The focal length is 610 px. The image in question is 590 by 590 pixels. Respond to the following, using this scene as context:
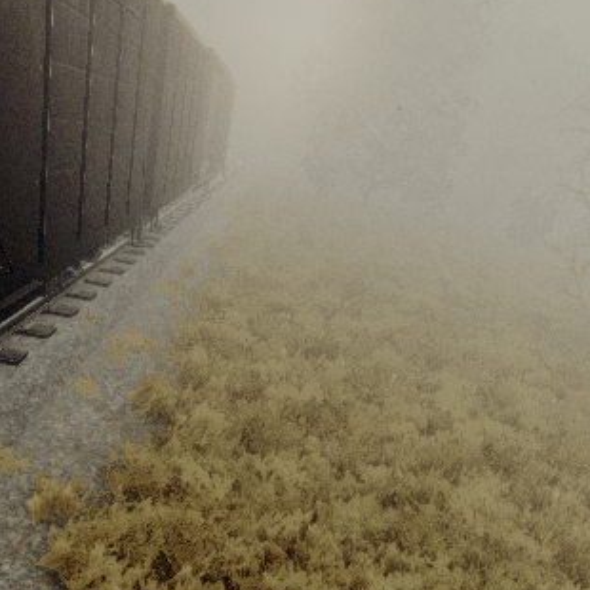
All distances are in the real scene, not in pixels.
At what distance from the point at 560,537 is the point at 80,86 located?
720 cm

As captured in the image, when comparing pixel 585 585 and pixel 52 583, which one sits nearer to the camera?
pixel 52 583

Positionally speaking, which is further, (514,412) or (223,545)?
(514,412)

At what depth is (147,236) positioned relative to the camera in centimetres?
1617

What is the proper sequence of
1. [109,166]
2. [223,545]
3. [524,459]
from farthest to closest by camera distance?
[109,166] → [524,459] → [223,545]

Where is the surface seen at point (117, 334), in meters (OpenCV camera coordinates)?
(-2.64, 0.62, 8.92)

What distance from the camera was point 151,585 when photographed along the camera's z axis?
13.9 feet

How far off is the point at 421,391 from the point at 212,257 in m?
7.91

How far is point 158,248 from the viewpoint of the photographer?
15380mm

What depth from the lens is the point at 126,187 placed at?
10090mm

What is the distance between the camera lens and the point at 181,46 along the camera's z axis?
13.4m

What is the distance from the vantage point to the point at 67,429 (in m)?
6.21

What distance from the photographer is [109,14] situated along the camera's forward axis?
7920mm

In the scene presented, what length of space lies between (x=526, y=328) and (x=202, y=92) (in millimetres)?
10693

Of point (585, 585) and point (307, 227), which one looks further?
point (307, 227)

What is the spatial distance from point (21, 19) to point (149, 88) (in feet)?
18.4

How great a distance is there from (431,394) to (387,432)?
2540 millimetres

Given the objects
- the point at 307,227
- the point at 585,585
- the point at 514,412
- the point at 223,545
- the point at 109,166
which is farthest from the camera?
the point at 307,227

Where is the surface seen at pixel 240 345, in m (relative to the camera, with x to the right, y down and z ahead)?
(-1.00, 0.97, 10.98)

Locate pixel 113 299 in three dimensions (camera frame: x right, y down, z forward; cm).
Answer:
(-317, 14, 1056)
